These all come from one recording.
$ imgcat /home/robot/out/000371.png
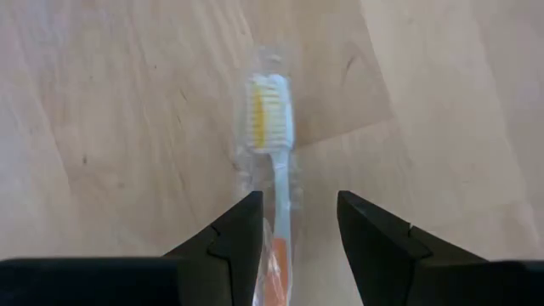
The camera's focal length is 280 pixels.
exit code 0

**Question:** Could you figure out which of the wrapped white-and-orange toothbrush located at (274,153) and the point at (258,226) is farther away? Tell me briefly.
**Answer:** The wrapped white-and-orange toothbrush located at (274,153), by depth.

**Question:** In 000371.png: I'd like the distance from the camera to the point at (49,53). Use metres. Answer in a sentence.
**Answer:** It's about 0.117 m away.

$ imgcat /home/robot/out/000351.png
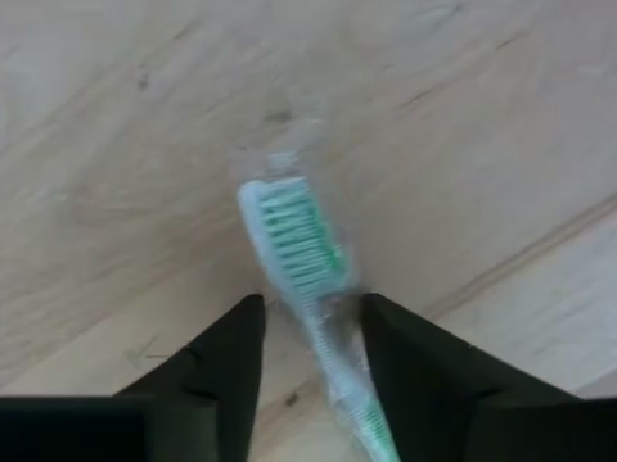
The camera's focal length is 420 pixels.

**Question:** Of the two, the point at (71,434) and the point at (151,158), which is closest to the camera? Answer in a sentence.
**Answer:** I'd say the point at (71,434).

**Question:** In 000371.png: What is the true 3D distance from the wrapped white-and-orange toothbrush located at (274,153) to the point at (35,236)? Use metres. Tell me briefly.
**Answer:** Estimated: 0.110 m.

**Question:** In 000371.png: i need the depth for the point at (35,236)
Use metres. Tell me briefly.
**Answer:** 0.118 m from the camera.

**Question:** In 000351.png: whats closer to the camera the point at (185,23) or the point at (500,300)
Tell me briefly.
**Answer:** Closer: the point at (185,23)

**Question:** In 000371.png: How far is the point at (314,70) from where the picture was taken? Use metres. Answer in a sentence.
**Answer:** I'd estimate 0.119 m.

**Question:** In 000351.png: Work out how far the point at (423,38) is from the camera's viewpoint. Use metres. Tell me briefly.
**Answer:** Looks like 0.088 m.

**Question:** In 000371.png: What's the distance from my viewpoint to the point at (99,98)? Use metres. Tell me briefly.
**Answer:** 0.117 m or so.

